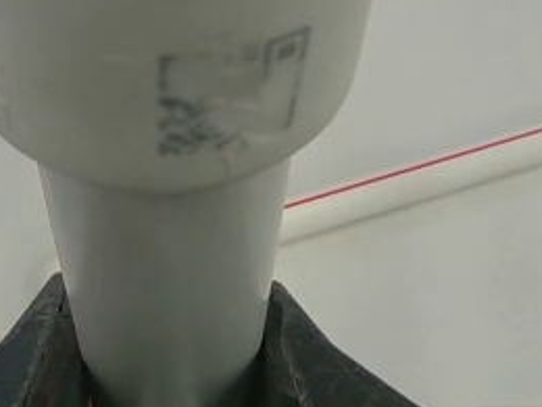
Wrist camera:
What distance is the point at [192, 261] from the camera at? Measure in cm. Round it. 9 cm.
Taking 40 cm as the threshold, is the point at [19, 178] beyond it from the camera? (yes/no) Yes.
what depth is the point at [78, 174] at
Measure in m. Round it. 0.08 m.
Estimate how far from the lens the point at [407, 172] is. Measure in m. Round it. 0.48 m.
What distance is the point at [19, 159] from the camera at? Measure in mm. 490 mm.
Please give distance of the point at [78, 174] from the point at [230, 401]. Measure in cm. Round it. 6 cm.
